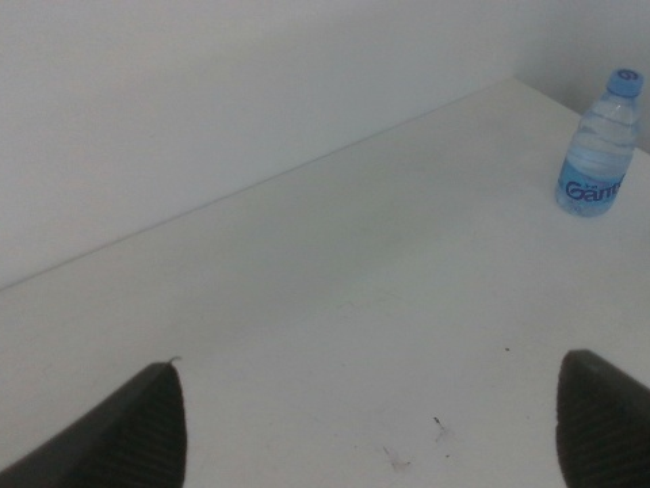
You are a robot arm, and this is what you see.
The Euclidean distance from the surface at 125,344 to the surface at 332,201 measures 27.9 cm.
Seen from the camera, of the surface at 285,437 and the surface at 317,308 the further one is the surface at 317,308.
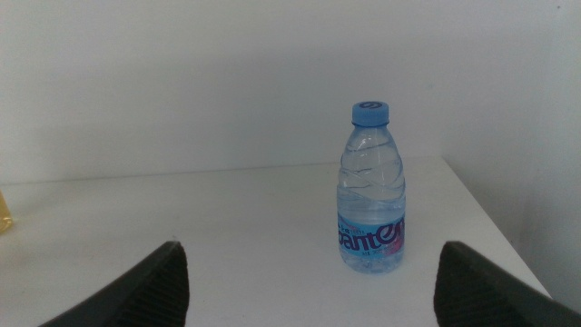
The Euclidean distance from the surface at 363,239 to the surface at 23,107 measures 56.0 cm.
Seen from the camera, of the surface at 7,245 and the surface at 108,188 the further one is the surface at 108,188.
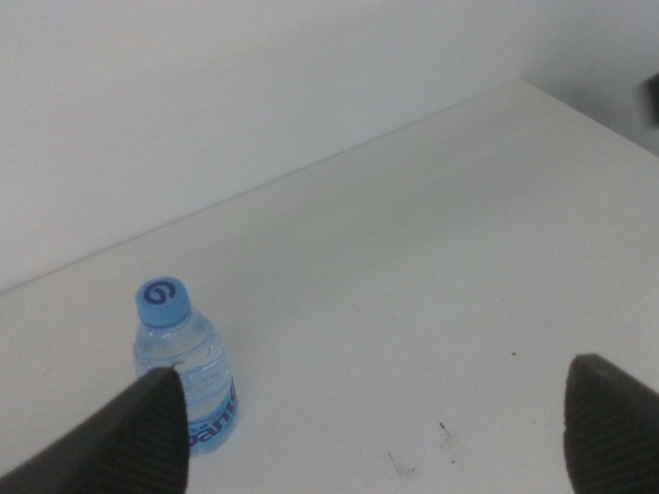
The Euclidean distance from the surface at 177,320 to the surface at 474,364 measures 27.9 cm.
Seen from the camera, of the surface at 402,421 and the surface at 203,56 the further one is the surface at 203,56.
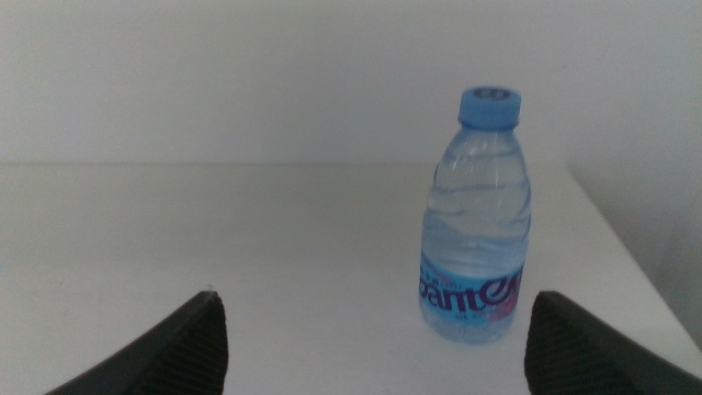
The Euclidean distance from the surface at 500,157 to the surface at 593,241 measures 22.4 cm.
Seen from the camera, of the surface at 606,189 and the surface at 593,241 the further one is the surface at 606,189.
